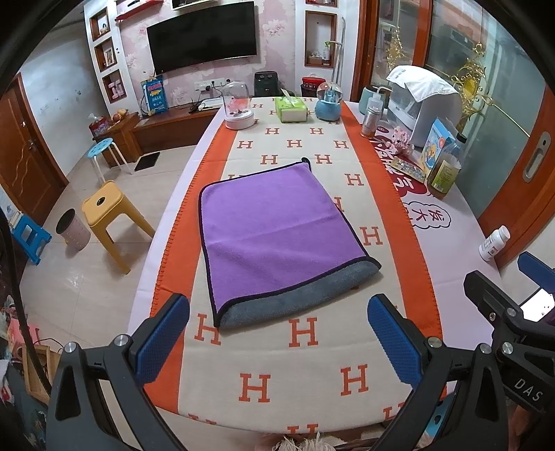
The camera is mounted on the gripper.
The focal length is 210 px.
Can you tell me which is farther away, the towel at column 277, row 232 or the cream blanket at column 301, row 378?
the towel

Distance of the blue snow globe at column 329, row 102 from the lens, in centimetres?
65.5 centimetres

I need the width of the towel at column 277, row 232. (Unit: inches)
11.6 inches

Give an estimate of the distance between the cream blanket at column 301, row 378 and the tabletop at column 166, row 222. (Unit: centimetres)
41.3 centimetres

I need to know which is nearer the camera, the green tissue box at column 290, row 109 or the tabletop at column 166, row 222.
the tabletop

